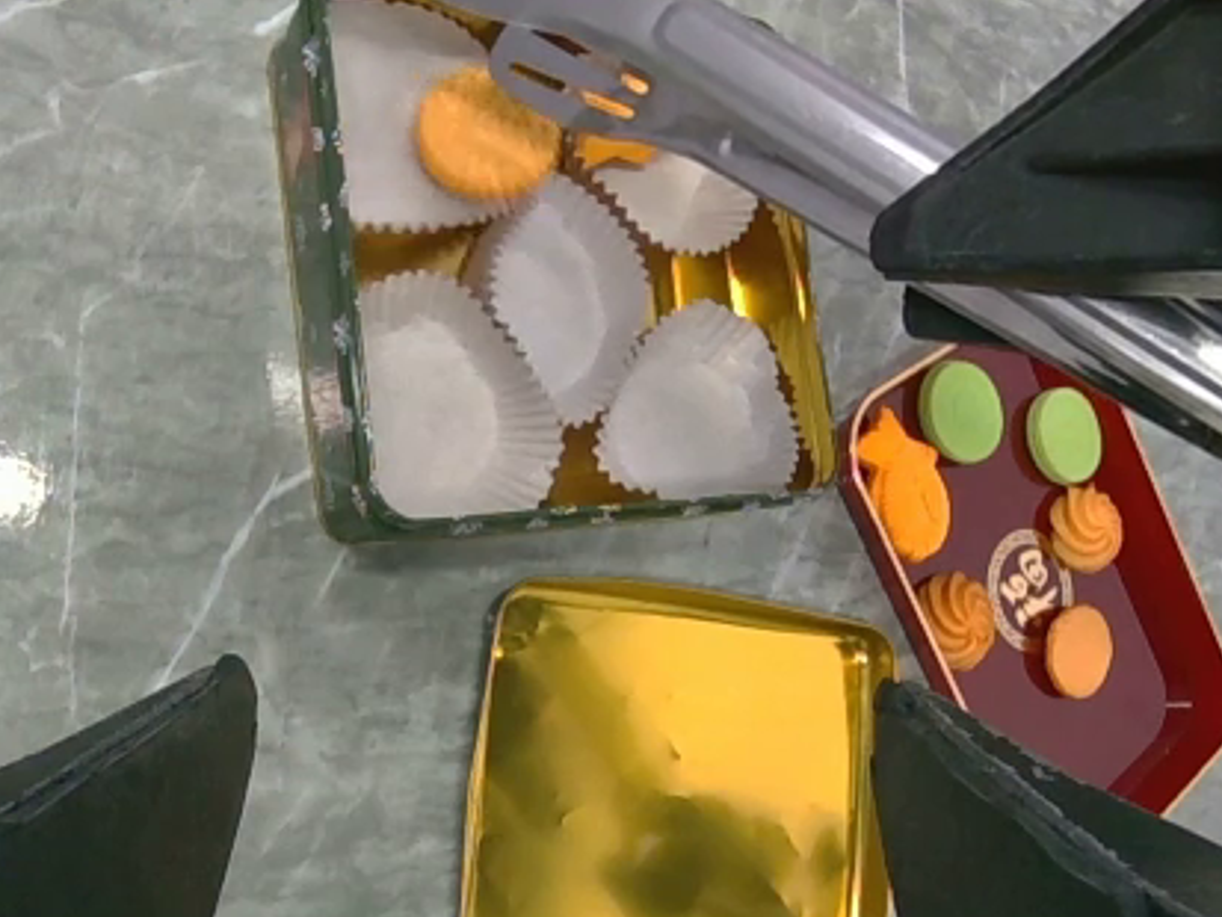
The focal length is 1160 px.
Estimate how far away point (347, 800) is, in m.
0.363
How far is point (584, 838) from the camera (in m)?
0.400
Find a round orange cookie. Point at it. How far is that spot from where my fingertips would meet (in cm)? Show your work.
Where the fingertips would meet: at (559, 698), depth ≈ 14.9 cm
Round orange cookie: at (486, 146), depth ≈ 37.8 cm
Ahead = object depth − fingertip depth = 37.8 − 14.9 = 22.9 cm
Right of the fingertips ≈ -3.3 cm
Down from the fingertips ≈ -15.3 cm
Distance = √(ahead² + right² + down²) = √(22.9² + (-3.3)² + (-15.3)²) = 27.7 cm
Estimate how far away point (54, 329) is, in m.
0.333
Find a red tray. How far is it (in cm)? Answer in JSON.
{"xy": [1146, 738], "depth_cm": 55.2}
